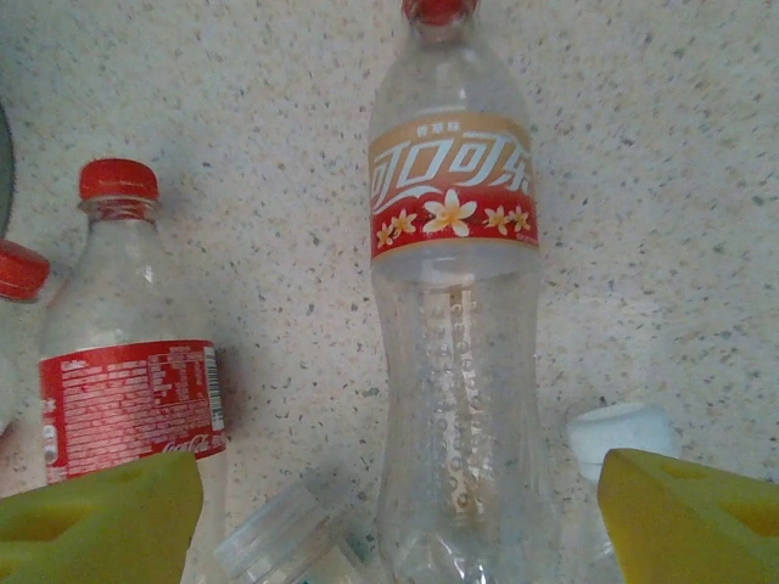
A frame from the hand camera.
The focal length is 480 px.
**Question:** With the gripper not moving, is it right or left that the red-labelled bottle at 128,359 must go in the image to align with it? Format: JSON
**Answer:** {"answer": "right"}

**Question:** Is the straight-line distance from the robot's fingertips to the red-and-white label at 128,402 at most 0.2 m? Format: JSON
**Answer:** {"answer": true}

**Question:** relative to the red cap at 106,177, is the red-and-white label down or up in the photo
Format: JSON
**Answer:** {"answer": "down"}

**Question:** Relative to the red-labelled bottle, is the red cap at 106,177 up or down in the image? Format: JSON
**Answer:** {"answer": "up"}

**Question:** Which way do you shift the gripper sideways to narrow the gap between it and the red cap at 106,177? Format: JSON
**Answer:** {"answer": "left"}

